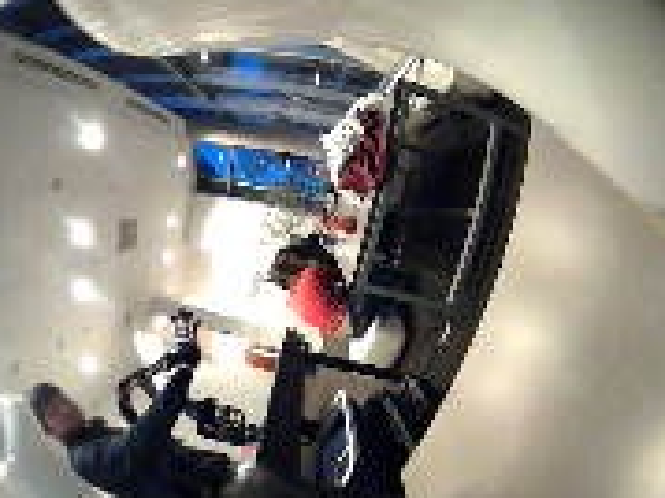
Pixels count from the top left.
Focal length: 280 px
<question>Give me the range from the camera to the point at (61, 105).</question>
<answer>Around 241.2 centimetres</answer>
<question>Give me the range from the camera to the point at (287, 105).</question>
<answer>Around 486.8 centimetres</answer>
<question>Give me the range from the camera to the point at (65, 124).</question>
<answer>Around 254.2 centimetres</answer>
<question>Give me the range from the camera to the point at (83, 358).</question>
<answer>Around 305.6 centimetres</answer>
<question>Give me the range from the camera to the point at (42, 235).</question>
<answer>Around 240.8 centimetres</answer>
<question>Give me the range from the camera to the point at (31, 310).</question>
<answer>Around 221.7 centimetres</answer>
